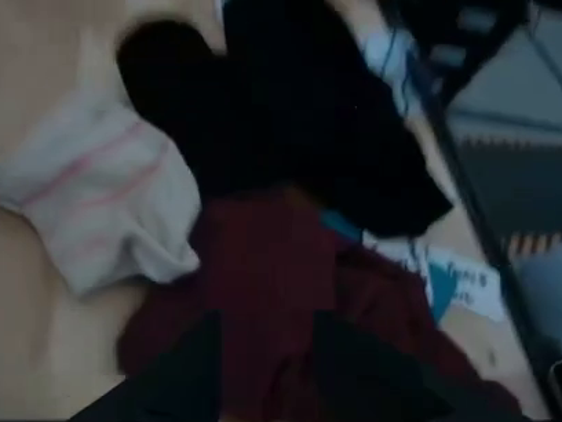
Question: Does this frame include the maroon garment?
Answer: yes

